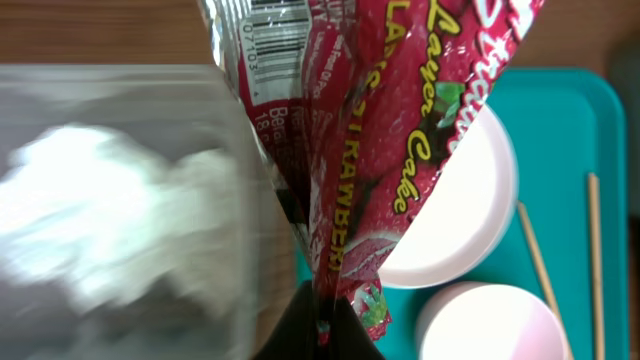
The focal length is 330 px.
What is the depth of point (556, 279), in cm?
30.8
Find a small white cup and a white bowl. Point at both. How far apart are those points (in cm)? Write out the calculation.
Small white cup: pixel (487, 321), depth ≈ 29.6 cm
White bowl: pixel (456, 230), depth ≈ 29.7 cm
Difference in the image plane ≈ 8.9 cm
Depth difference = 29.7 − 29.6 = 0.1 cm
Straight-line distance = √(difference in the image plane² + depth difference²) = √(8.9² + 0.1²) = 8.9 cm
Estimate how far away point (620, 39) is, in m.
0.313
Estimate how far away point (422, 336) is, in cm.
26.6
